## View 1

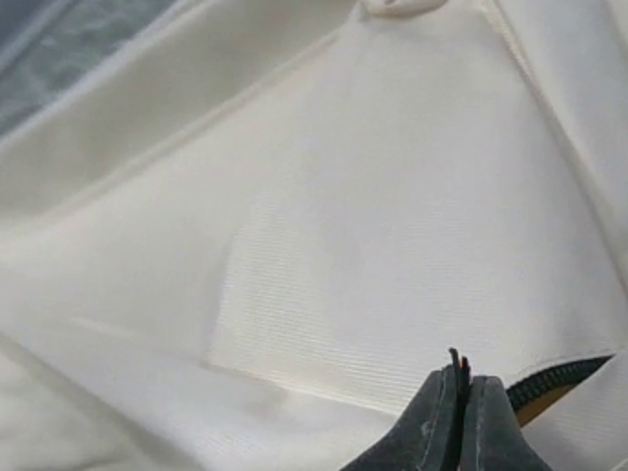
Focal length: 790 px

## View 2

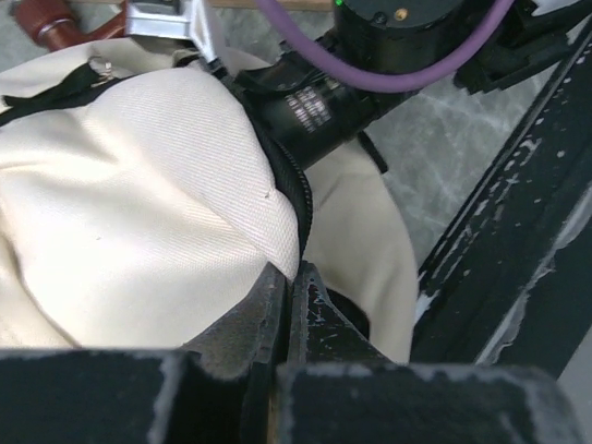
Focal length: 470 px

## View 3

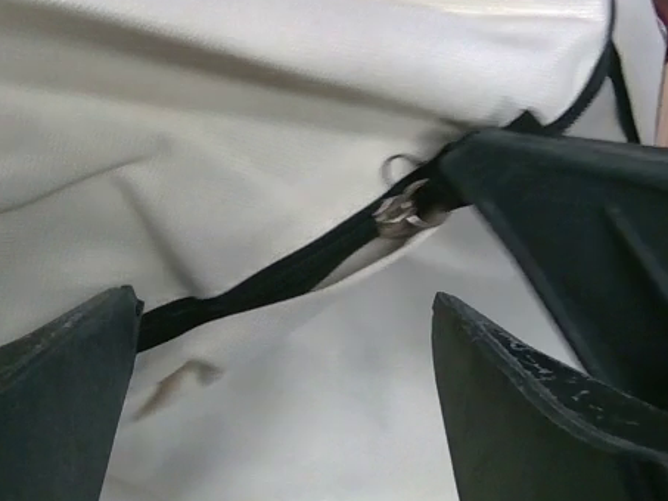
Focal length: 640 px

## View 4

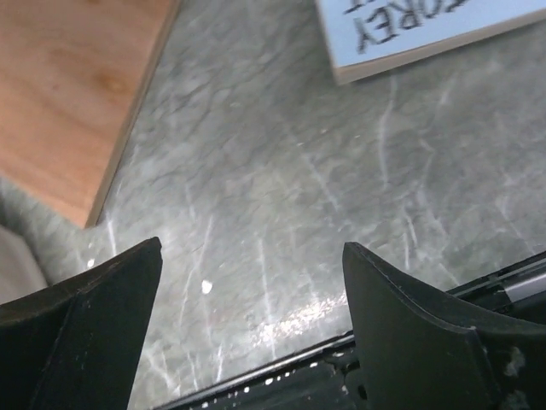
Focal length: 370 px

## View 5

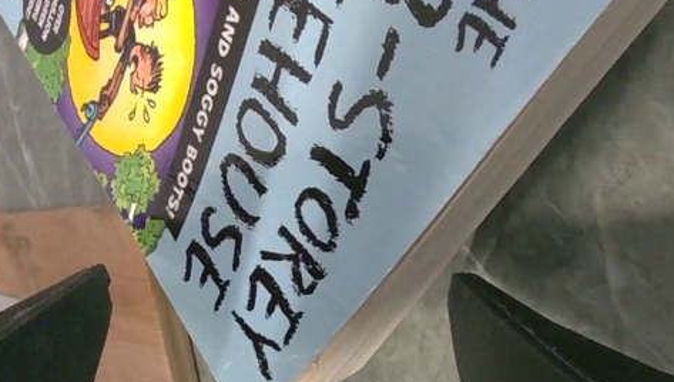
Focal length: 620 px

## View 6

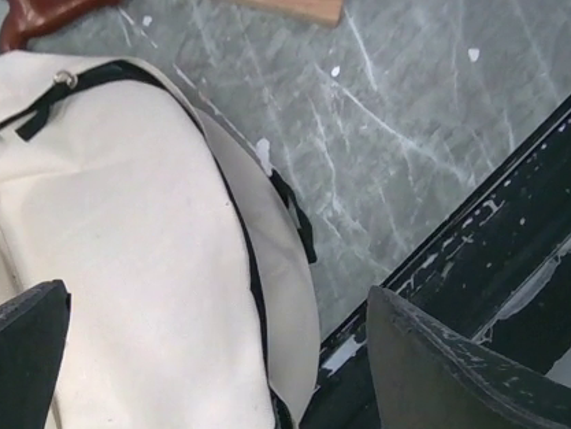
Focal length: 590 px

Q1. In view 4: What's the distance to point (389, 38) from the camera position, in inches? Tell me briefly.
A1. Approximately 7.0 in.

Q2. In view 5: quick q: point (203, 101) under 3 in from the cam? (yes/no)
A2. no

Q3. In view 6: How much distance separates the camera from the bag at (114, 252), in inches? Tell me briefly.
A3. About 13.1 in from the camera.

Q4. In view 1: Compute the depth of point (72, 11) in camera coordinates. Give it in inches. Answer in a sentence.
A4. Its depth is about 19.0 in.

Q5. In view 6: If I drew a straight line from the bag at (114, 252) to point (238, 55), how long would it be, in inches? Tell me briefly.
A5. Looks like 7.2 in.

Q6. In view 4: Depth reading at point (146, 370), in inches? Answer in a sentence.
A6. It's roughly 12.1 in from the lens.

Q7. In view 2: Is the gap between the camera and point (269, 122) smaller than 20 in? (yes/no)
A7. yes

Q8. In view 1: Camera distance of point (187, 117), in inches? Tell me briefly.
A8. Roughly 11.8 in.

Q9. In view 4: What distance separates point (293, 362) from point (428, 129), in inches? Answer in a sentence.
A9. It's about 7.4 in.

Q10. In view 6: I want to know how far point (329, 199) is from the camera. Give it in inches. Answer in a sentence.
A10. The depth is 16.9 in.

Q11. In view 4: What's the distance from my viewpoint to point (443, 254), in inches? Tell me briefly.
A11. 9.4 in, roughly.

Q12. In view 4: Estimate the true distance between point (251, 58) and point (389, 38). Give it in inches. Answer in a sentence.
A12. They're about 4.1 in apart.

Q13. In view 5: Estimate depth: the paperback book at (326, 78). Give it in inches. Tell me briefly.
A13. Somewhere near 4.5 in.

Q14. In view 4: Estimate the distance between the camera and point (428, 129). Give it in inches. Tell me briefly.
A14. 9.1 in from the camera.

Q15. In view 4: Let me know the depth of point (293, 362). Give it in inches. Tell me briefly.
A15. About 10.8 in from the camera.

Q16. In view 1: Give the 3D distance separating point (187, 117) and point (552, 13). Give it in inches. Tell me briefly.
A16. Close to 5.3 in.

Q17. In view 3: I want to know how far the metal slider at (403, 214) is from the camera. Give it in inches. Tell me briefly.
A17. Close to 6.3 in.

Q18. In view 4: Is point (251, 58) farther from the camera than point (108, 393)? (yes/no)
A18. yes

